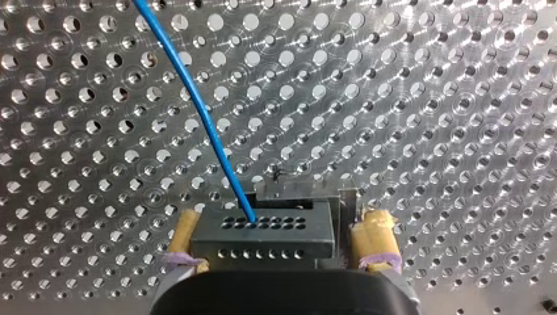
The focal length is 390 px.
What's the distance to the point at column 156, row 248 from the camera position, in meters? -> 0.284 meters
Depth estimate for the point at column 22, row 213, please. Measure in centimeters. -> 27.1 centimeters
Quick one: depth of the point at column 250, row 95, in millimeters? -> 241 millimeters
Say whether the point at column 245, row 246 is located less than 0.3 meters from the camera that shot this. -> yes
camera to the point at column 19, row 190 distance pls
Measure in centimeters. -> 26.2 centimeters
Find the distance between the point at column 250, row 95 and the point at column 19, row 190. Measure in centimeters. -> 16.6 centimeters
